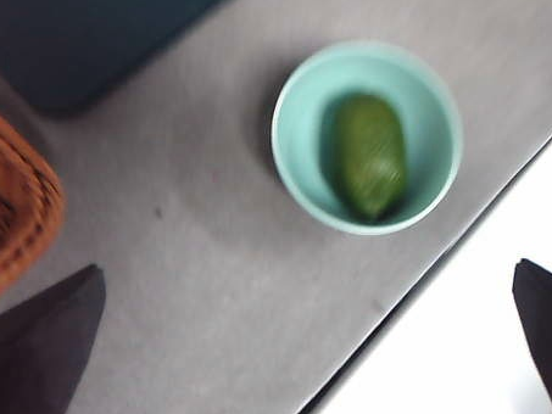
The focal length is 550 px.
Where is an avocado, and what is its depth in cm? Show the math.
Position in the image: (371, 171)
Edge pixels: (334, 157), (405, 157)
Span in pixels = 405 − 334 = 71 px
Real span ≈ 4.4 cm
Depth = focal length × real span ÷ span in pixels = 550 × 4.4 ÷ 71 = 34.1 cm
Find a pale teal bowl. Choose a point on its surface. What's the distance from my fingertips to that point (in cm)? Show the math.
Where the fingertips would meet: at (315, 276), depth ≈ 12.3 cm
Pale teal bowl: at (349, 67), depth ≈ 37.0 cm
Forward = object depth − fingertip depth = 37.0 − 12.3 = 24.7 cm
Right of the fingertips ≈ 2.4 cm
Down from the fingertips ≈ -8.1 cm
Straight-line distance = √(forward² + right² + down²) = √(24.7² + 2.4² + (-8.1)²) = 26.1 cm
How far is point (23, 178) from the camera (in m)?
0.29
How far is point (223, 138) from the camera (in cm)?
38.1
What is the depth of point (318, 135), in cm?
37.8
